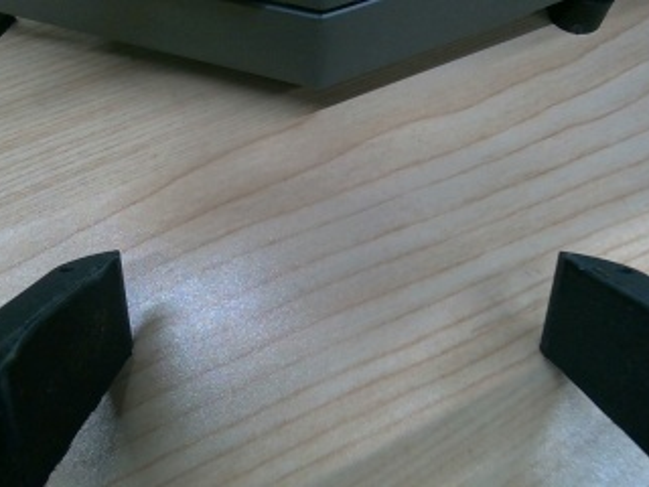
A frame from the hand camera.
Operator: Need depth of the spot at (353, 51) from the camera.
Robot: 0.118 metres
Operator: Need depth of the spot at (220, 252) from the camera.
Robot: 0.114 metres
Operator: Need depth of the spot at (489, 145) from the camera.
Robot: 0.136 metres
